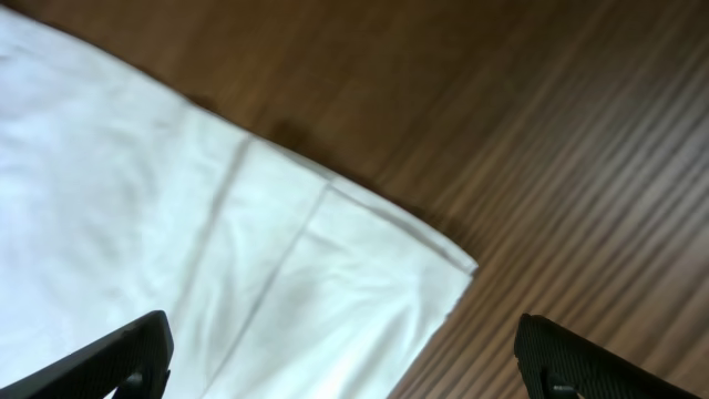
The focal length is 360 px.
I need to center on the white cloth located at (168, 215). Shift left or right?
Left, that's it.
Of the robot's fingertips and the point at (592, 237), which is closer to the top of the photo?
The point at (592, 237) is nearer the top of the photo than the robot's fingertips.
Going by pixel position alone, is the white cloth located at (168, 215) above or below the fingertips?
In the 2D image, the white cloth located at (168, 215) is above the fingertips.
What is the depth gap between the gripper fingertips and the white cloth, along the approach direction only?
11.4 cm from the fingertips.
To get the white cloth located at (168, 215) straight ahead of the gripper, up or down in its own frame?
Shift down.
